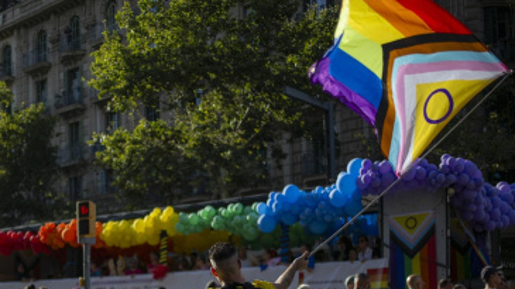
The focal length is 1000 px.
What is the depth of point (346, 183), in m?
15.594
